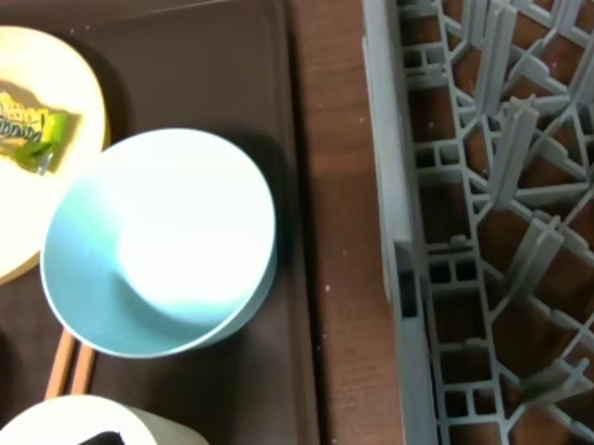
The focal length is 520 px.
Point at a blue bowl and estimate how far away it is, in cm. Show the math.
Pixel: (159, 258)
Opposite edges: (140, 135), (176, 351)
Size in pixels = √((176 − 140)² + (351 − 135)²) = 219 px
True size ≈ 11.2 cm
Distance = focal length × true size / size in pixels = 520 × 11.2 / 219 = 26.6 cm
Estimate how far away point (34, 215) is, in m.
0.313
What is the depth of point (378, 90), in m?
0.201
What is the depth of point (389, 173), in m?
0.190
